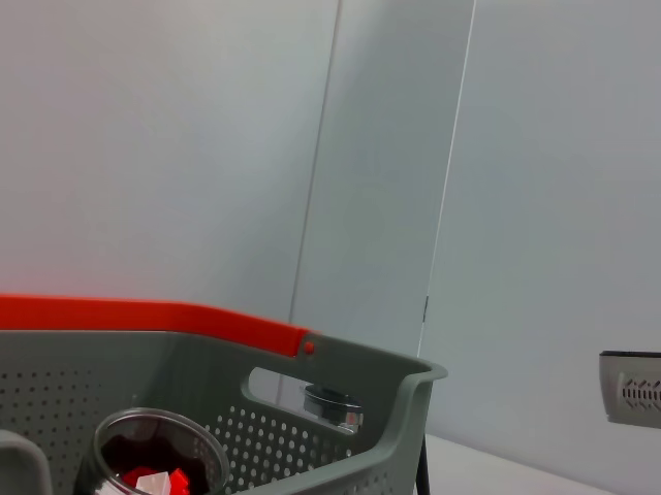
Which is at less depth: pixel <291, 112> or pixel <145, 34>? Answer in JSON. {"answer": "pixel <145, 34>"}
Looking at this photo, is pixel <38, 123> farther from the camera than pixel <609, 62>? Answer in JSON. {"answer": false}
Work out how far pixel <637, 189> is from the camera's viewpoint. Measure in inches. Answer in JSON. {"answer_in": 34.0}
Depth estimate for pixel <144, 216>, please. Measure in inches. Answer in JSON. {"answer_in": 20.1}
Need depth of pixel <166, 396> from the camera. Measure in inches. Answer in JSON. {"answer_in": 20.1}
